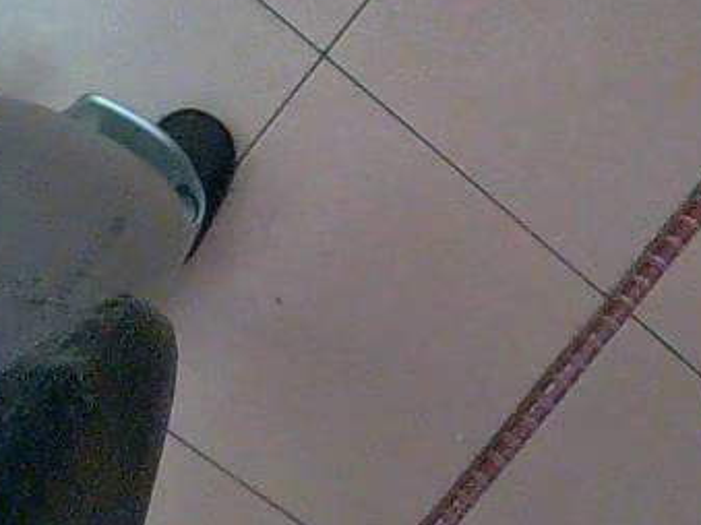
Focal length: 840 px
viewer distance to the spot at pixel x=346, y=71: 624 mm
the spot at pixel x=137, y=445 depth estimate: 89 mm
the spot at pixel x=338, y=521 to the spot at pixel x=474, y=472 dist: 120 mm
